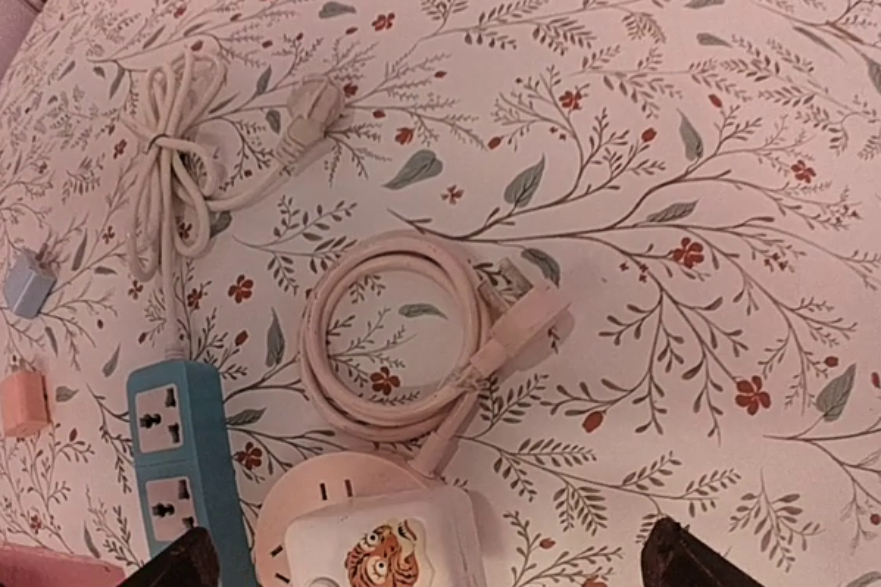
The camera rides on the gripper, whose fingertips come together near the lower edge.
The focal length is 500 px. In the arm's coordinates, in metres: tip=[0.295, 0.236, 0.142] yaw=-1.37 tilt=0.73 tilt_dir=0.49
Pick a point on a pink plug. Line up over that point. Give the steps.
Pink plug: pixel (25, 414)
Where the gripper would land: (502, 488)
Error right in the picture ≈ -0.334 m
Error up in the picture ≈ 0.025 m
Picture right, in the arm's axes = (cos(yaw), sin(yaw)) = (cos(-1.37), sin(-1.37)) = (0.199, -0.980)
Picture up, in the arm's axes = (-sin(yaw), cos(yaw)) = (0.980, 0.199)
Move = error right × picture right + error up × picture up = -0.334 × (0.199, -0.980) + 0.025 × (0.980, 0.199) = (-0.042, 0.332) m
Target = tip + move = (0.295, 0.236) + (-0.042, 0.332) = (0.253, 0.568) m
Length of the move = √((-0.042)² + 0.332²) = 0.335 m
Lined up already (within 0.02 m)? 0.335 ≥ 0.02, so no
